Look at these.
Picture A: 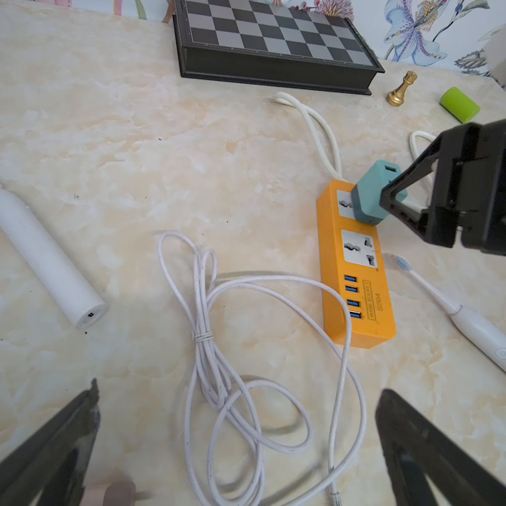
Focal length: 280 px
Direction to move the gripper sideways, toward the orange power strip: right.
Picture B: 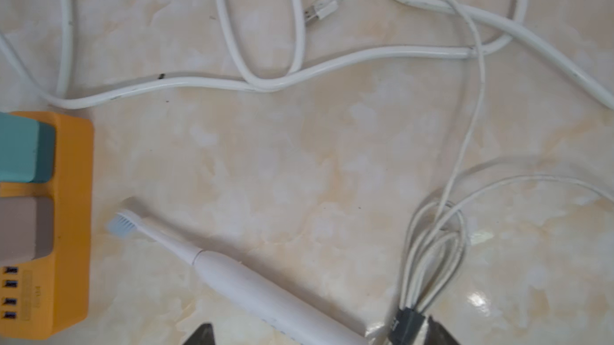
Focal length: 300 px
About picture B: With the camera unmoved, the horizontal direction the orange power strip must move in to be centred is right.
